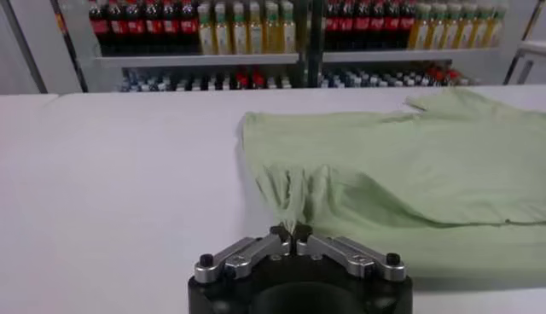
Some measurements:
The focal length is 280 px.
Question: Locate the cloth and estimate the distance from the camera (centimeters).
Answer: [401, 162], 39 centimetres

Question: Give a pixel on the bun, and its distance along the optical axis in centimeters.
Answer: not visible

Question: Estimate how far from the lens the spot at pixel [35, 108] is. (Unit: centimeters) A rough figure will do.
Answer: 53

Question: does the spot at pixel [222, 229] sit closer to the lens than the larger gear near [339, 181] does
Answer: not in the image

